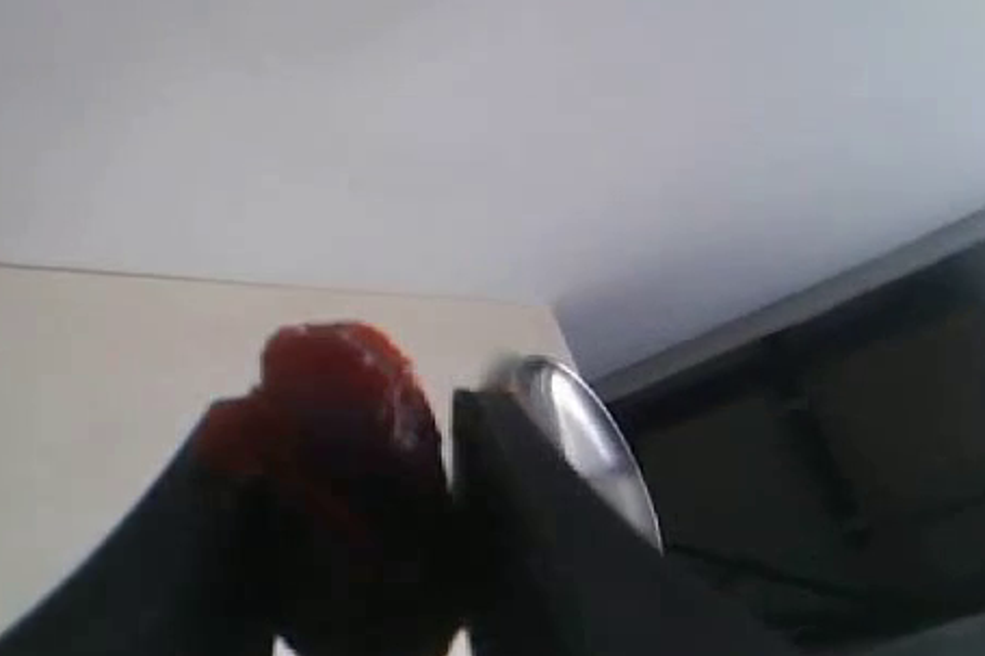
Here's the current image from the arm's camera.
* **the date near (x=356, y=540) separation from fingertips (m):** 0.016
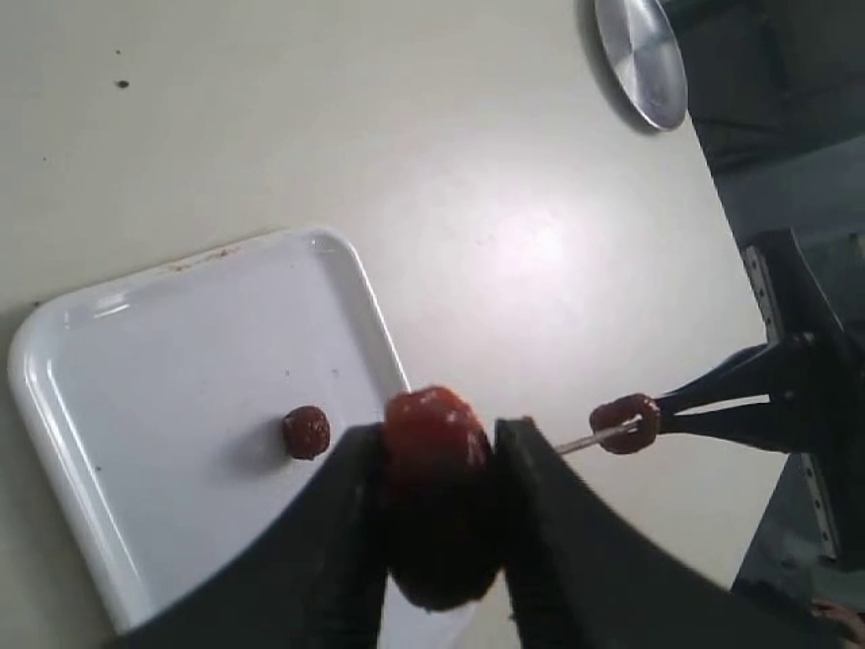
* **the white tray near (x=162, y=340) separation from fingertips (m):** 0.240
